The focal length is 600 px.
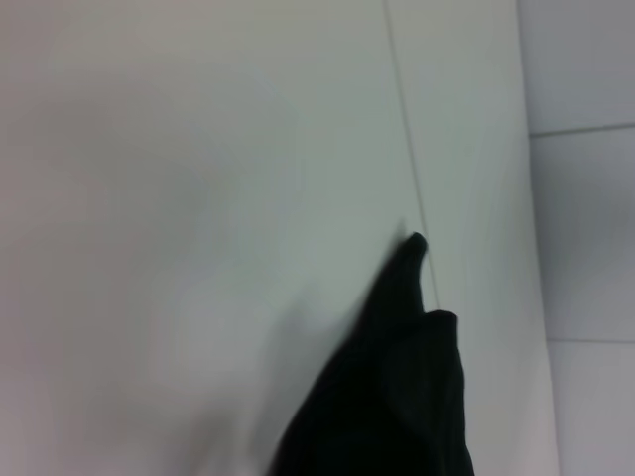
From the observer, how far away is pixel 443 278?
1.435 feet

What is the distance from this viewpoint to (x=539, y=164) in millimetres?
944

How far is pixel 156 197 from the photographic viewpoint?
16.1 cm

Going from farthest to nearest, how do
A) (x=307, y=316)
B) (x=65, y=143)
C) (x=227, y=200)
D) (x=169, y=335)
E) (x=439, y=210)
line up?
(x=439, y=210) > (x=307, y=316) > (x=227, y=200) > (x=169, y=335) > (x=65, y=143)

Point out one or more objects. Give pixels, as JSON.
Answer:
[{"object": "shirt", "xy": [396, 378]}]

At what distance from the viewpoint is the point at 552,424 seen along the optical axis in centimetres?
105.7

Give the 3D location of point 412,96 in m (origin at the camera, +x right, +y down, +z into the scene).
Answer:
(0.065, -0.093, 0.386)

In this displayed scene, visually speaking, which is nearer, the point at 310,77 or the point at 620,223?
the point at 310,77

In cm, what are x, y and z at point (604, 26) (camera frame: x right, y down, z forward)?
(40.2, -29.5, 83.4)

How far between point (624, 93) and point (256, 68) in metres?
0.810

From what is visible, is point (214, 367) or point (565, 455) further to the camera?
point (565, 455)

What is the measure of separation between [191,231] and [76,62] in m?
0.056

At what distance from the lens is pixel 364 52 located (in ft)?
1.021

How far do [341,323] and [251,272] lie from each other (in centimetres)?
8.1

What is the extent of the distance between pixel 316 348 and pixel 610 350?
0.939 m

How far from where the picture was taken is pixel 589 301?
100.8 centimetres

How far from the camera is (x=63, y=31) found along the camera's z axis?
0.136 m

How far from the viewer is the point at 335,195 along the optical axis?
271mm
